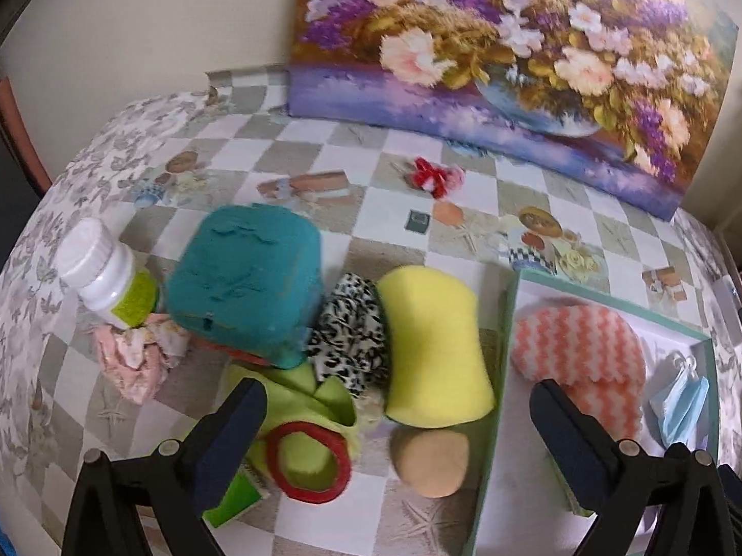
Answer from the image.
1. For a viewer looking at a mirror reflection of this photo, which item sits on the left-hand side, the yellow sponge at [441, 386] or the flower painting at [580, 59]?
The flower painting
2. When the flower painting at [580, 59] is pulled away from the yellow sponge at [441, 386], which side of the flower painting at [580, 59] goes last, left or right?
Left
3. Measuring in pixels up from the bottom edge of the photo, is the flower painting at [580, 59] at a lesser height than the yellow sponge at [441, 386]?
No
